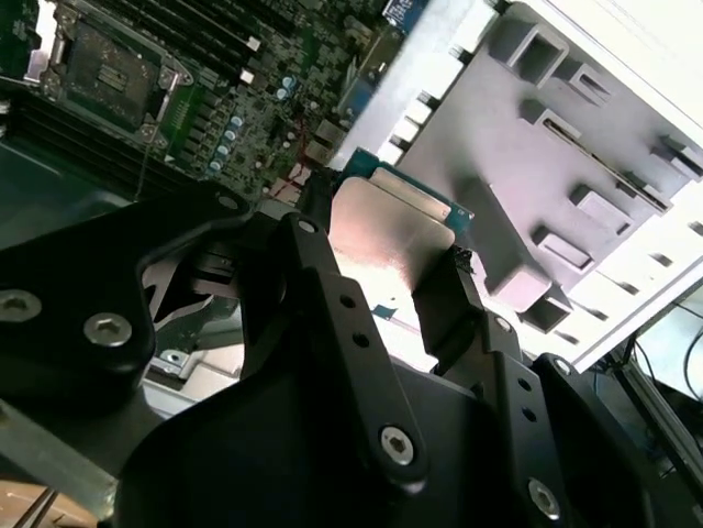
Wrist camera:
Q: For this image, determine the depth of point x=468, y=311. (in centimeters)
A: 12.4cm
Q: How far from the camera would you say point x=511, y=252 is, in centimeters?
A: 26.6cm
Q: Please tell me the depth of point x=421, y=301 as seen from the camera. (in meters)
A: 0.150m
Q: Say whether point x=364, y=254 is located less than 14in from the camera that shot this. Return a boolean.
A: true
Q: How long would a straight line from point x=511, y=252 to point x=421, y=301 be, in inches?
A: 5.5in
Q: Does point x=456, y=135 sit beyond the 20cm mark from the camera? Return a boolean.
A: true
